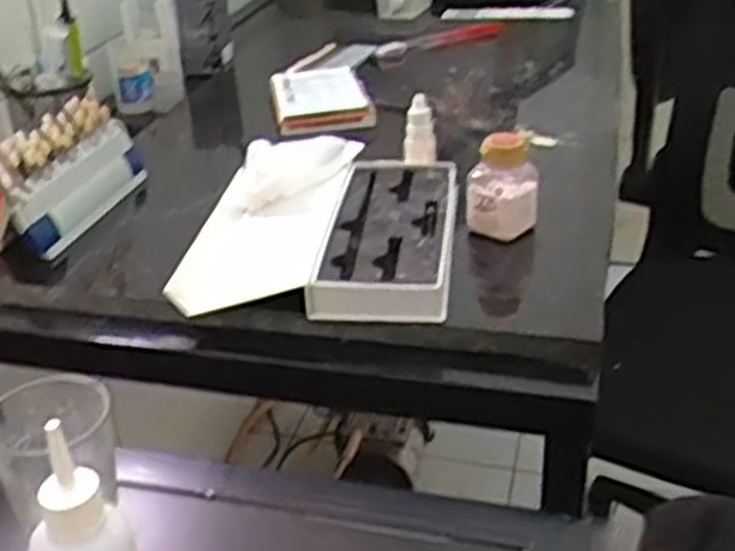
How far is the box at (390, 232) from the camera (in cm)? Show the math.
Edges: (381, 160), (381, 323)
True span ~ 12.0 cm
Span in pixels = 323 - 160 = 163 px
Focal length ~ 920 px
Distance = focal length * true span / span in pixels = 920 * 12.0 / 163 = 67.7 cm
